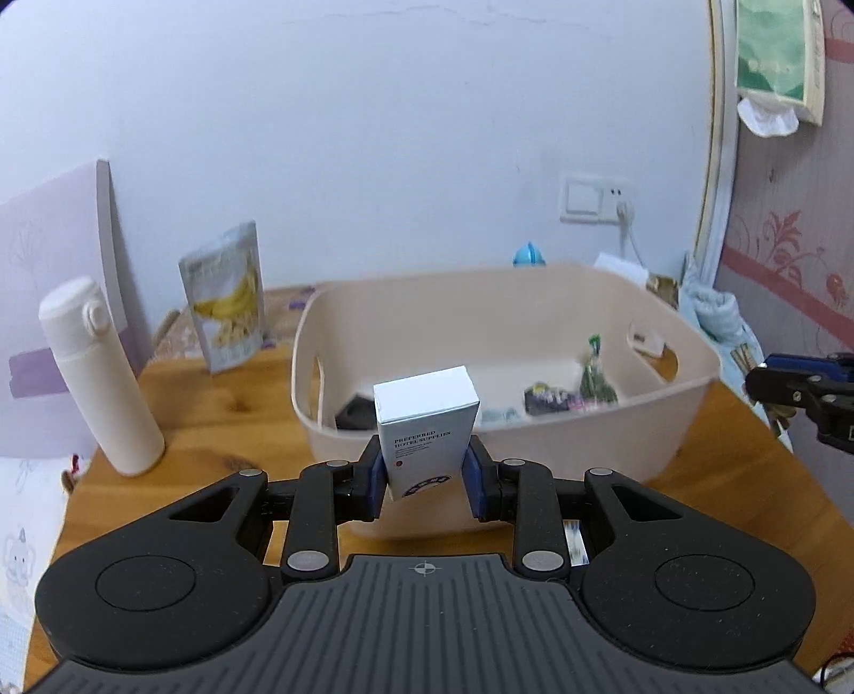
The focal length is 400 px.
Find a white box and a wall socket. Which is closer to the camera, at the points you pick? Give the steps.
White box: pixel (425, 415), depth: about 11.4 cm
Wall socket: pixel (588, 198), depth: about 66.8 cm
Comparison: 11.4 < 66.8
Closer: white box
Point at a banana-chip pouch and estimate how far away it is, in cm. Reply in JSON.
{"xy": [220, 275], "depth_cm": 40.1}
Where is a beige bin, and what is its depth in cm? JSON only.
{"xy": [520, 326], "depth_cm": 39.7}
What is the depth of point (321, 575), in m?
0.058
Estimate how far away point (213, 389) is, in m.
0.410
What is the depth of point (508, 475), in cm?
10.7
